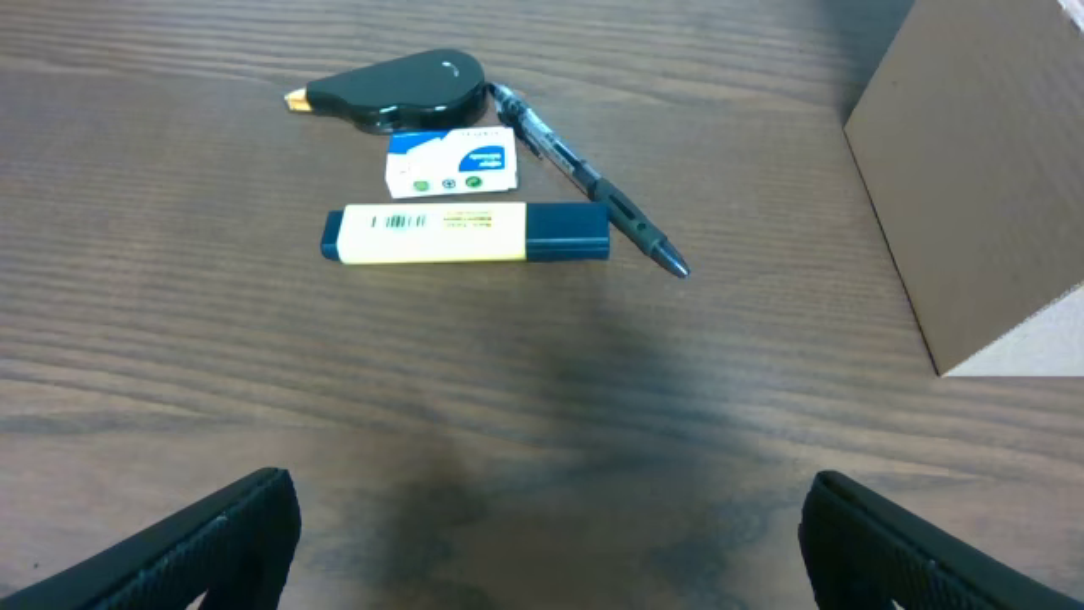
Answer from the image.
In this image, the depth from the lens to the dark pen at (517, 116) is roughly 26 centimeters.
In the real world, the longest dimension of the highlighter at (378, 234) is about 11 centimeters.
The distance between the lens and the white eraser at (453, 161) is 24 centimeters.
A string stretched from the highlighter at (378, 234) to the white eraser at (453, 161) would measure 5 centimeters.
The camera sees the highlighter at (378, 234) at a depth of 22 centimeters.
